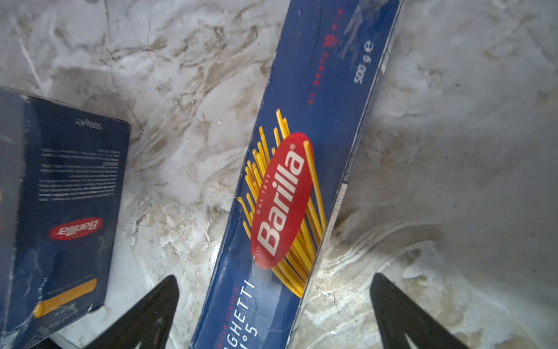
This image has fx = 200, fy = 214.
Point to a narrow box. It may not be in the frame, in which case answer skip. [317, 75]
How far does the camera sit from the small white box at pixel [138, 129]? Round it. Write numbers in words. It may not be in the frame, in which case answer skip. skip
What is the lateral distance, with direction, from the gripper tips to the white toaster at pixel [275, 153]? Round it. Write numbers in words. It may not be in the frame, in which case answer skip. skip
